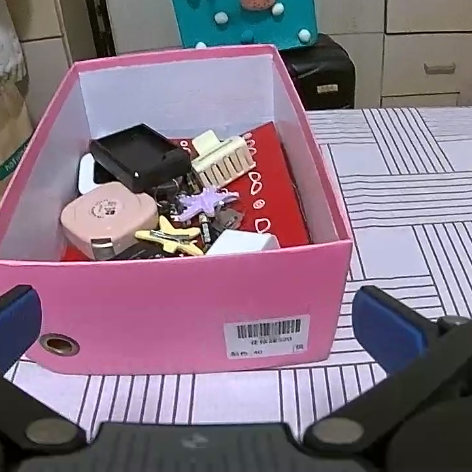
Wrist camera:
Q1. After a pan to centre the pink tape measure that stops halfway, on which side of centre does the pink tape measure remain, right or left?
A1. Left

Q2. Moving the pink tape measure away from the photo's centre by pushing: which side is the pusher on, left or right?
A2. Right

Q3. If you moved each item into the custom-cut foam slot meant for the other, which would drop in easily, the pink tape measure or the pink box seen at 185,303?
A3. The pink tape measure

